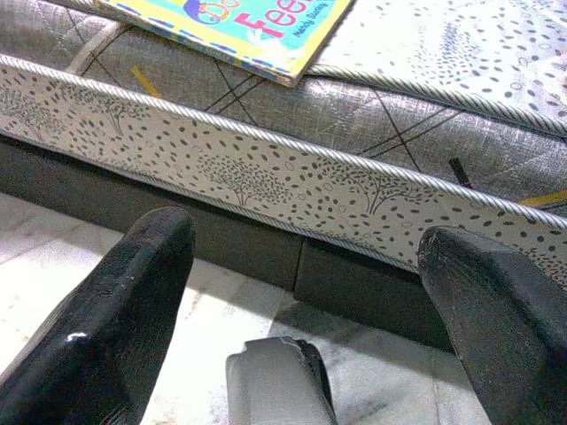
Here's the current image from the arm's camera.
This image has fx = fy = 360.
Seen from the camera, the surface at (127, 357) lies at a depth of 6.1cm.
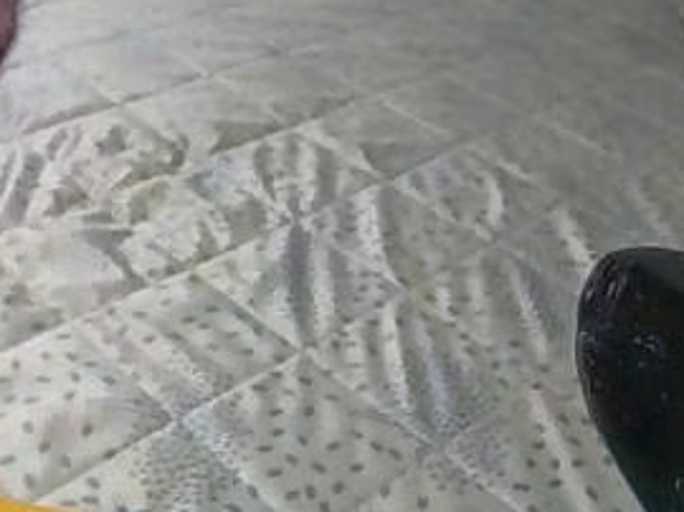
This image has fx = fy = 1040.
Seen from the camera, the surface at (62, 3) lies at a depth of 93.1cm.
